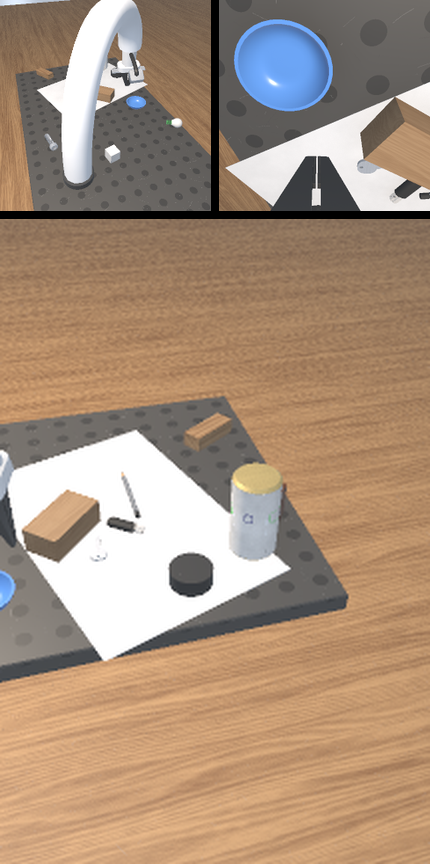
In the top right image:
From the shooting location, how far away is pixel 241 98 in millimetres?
223

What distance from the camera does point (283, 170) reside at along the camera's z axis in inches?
11.23

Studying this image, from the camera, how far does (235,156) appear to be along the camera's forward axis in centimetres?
117.7

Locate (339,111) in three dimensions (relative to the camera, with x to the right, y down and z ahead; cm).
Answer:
(1.5, 0.6, 22.7)

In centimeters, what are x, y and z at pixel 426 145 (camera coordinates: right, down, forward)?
(9.0, 3.6, 19.8)

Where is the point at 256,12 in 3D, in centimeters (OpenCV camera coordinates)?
(-5.3, -7.3, 17.5)

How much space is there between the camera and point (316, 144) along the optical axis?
0.837 ft

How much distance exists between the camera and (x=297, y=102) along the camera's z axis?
0.661 feet

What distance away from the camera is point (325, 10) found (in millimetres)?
174

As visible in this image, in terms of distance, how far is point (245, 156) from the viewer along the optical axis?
27.4 cm

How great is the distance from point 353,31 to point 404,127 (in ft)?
0.293

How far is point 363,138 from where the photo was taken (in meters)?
0.232

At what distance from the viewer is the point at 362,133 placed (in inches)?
9.36
